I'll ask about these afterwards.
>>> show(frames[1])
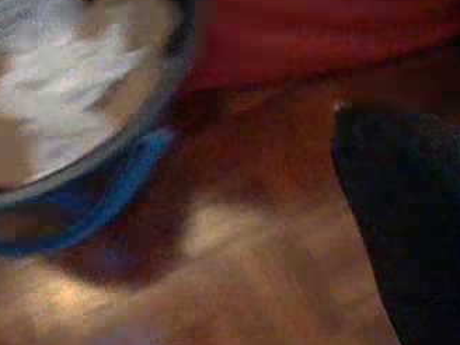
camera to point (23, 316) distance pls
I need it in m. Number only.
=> 0.577
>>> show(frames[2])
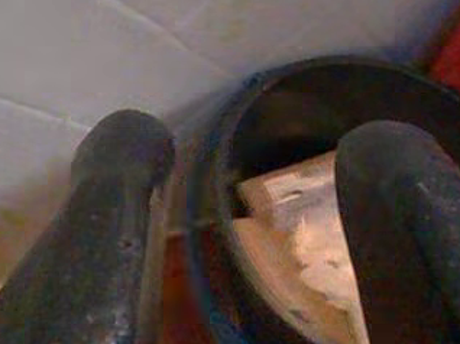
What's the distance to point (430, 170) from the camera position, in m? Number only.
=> 0.080
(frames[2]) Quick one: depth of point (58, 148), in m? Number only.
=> 0.375
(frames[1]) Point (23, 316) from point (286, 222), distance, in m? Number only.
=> 0.299
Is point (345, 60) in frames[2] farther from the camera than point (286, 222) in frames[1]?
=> No.
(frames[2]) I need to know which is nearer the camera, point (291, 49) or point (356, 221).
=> point (356, 221)
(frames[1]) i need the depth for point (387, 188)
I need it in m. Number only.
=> 0.087
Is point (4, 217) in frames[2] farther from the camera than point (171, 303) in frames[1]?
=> No.
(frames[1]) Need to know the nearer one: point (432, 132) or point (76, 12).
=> point (432, 132)
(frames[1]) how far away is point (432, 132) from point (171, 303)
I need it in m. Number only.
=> 0.540
